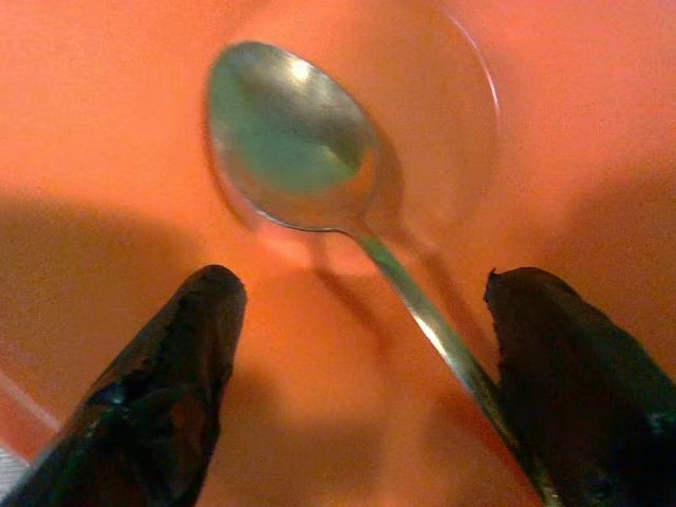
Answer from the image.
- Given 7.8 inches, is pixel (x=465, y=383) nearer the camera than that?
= Yep
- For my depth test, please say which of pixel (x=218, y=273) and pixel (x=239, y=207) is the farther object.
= pixel (x=239, y=207)
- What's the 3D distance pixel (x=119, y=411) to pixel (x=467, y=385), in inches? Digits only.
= 2.6
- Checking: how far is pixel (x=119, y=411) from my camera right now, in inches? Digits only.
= 2.3
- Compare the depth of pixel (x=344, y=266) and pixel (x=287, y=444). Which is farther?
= pixel (x=344, y=266)
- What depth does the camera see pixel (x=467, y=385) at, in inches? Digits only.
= 3.6
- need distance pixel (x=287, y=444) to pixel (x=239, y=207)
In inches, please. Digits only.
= 2.5
